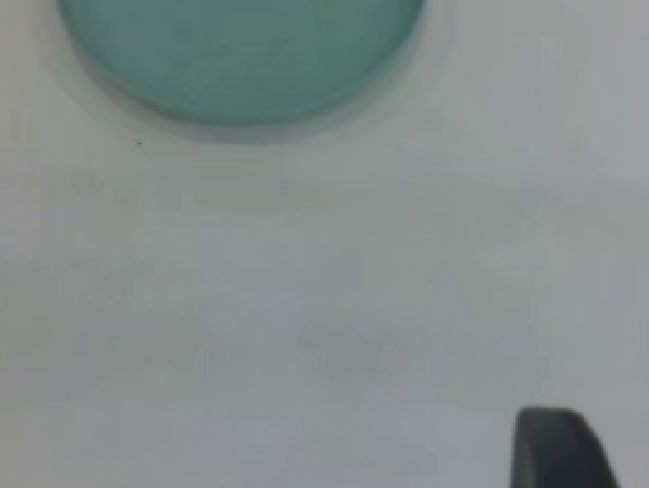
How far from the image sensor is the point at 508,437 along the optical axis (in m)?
0.450

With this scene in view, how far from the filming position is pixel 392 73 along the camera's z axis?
1.809 feet

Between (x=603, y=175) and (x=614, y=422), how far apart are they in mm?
134

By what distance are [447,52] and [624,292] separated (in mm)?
166

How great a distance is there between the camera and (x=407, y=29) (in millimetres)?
552

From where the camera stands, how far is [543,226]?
50.6 cm

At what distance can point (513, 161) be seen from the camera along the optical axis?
52.6 centimetres

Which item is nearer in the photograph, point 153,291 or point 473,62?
point 153,291

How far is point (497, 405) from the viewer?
0.457m

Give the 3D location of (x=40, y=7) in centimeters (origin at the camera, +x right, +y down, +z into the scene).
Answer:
(-16.0, -13.3, 56.4)

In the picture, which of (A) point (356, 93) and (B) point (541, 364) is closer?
(B) point (541, 364)

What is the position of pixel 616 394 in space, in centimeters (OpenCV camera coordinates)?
(13.1, 6.8, 46.3)

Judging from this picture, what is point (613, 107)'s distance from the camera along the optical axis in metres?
0.546

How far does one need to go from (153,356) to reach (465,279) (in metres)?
0.153

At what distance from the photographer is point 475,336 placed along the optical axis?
47.4cm

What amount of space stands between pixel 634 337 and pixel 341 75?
7.94 inches

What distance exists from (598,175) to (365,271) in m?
0.134

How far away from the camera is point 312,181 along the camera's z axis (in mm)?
514

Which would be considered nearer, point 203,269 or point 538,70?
point 203,269

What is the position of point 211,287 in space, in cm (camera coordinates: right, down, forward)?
(-5.4, 2.1, 48.2)

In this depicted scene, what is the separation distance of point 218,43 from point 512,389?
0.798ft
